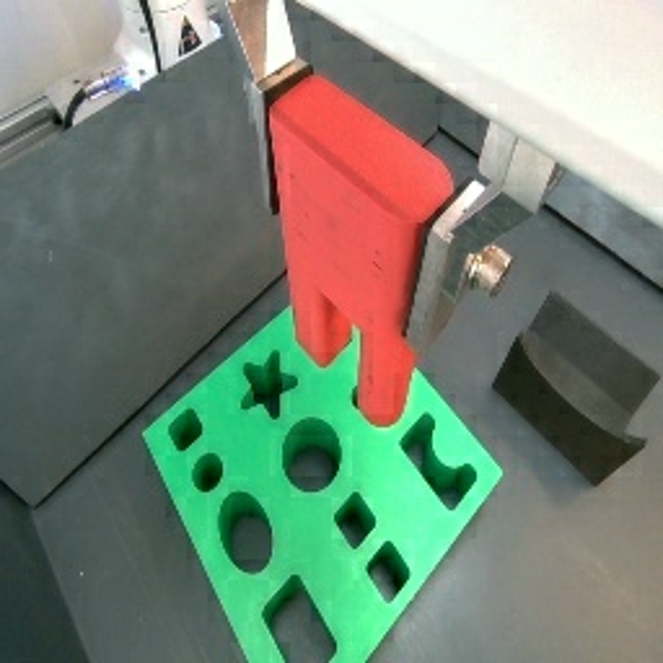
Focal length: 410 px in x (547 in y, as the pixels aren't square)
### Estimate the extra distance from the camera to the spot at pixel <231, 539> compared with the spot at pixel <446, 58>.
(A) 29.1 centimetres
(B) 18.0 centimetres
A

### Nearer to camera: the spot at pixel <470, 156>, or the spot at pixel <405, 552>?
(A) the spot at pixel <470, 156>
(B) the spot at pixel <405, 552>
B

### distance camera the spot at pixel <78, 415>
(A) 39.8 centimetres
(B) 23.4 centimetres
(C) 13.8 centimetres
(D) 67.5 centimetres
A

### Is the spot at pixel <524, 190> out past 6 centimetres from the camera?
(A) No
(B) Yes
B

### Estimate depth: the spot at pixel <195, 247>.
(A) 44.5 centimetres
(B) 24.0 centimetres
A

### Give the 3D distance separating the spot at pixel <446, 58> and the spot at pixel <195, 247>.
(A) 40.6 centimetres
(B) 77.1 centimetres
A

